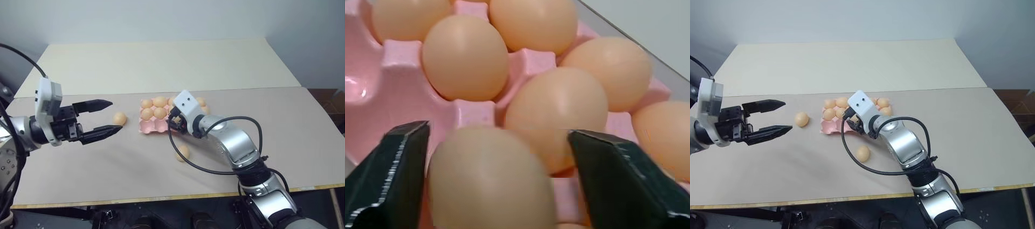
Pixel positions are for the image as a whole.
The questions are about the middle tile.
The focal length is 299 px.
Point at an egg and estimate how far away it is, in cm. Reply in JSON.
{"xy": [494, 197], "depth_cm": 7.9}
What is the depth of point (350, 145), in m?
0.116
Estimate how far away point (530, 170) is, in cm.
8.9
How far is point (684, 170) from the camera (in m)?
0.125
